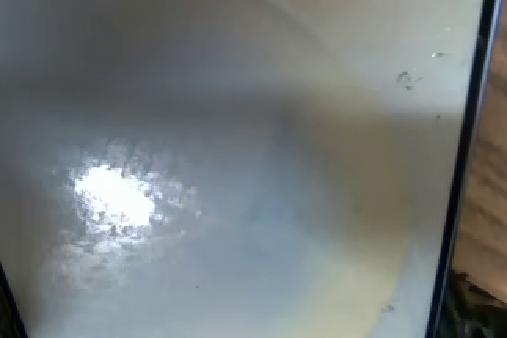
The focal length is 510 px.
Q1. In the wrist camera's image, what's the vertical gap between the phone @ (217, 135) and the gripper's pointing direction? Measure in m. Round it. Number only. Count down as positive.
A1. -0.04

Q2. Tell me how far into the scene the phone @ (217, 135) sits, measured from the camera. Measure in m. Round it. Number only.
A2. 0.08

